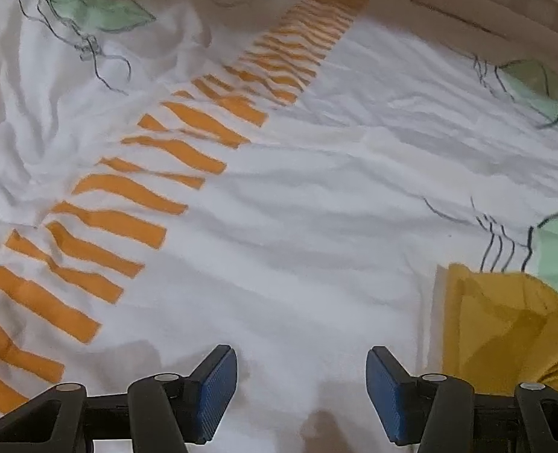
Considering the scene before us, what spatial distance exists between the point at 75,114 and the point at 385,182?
0.916 ft

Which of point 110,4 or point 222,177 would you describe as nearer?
point 222,177

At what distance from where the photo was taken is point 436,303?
0.280 m

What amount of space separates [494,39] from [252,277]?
32.47 inches

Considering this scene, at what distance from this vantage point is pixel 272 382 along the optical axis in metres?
0.220

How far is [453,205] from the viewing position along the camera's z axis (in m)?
0.384

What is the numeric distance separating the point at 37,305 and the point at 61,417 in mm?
176

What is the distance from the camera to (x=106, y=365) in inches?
8.19

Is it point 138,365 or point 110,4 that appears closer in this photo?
point 138,365

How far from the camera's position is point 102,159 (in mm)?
333

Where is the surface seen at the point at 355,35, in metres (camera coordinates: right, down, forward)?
(0.114, -0.298, 0.644)

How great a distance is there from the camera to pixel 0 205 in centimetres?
27.4

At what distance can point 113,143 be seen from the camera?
0.349m

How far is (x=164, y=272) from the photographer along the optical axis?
0.862ft

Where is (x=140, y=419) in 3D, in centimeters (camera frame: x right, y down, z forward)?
(-2.8, 3.8, 8.1)

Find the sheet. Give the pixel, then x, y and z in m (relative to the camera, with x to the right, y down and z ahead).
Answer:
(308, 226), at (0.021, 0.000, 0.316)

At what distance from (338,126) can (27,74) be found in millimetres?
293

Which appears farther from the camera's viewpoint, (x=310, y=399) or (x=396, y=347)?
(x=396, y=347)
